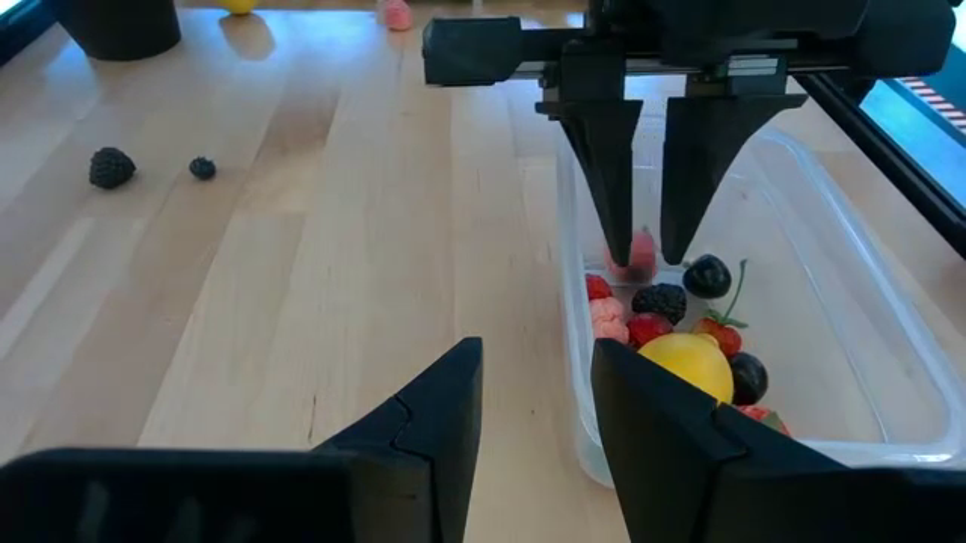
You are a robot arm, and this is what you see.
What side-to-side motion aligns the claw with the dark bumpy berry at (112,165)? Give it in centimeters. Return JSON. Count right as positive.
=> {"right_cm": -26.4}
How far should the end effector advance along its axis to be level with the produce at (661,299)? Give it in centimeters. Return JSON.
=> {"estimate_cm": 15.5}
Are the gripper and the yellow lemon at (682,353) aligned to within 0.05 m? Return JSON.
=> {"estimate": false}
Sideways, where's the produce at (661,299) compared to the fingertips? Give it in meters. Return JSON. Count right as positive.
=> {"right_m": 0.087}
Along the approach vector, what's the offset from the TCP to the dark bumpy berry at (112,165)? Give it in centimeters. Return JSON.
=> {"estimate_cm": 23.4}
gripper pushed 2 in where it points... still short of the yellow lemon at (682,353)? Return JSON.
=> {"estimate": true}
